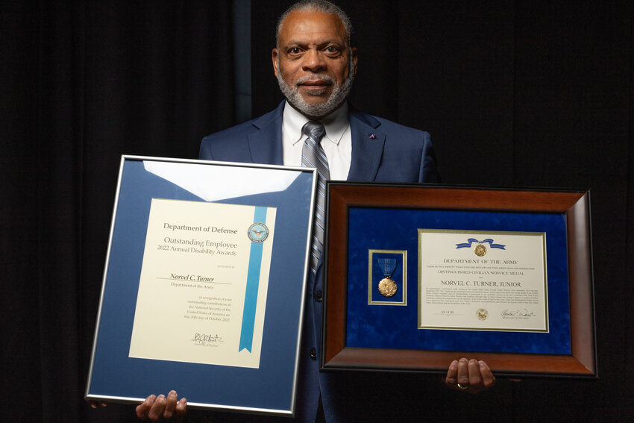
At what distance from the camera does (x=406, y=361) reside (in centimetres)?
114

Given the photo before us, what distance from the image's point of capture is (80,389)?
1900mm

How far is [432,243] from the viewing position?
119 centimetres

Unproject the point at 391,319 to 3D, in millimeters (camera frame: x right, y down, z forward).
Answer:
(176, 253, 1163)

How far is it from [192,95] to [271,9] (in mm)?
484

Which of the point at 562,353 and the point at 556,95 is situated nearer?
the point at 562,353

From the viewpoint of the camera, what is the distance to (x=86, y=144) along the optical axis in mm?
1902

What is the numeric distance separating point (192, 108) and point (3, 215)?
0.79 metres

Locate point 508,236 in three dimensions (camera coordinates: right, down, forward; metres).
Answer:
(0.46, 0.06, 1.18)

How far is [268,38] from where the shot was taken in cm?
206

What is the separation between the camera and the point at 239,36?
225cm

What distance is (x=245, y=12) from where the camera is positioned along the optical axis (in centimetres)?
223

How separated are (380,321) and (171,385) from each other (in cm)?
50

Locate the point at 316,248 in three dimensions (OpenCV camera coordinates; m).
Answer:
(0.00, 0.10, 1.32)

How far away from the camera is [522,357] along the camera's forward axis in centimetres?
115

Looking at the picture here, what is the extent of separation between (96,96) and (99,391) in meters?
1.18

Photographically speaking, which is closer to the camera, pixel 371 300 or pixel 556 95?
pixel 371 300

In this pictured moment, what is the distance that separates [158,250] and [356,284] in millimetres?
480

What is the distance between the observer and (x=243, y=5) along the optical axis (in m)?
2.23

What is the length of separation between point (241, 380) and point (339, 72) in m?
0.94

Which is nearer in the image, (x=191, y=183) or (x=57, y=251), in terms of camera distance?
(x=191, y=183)
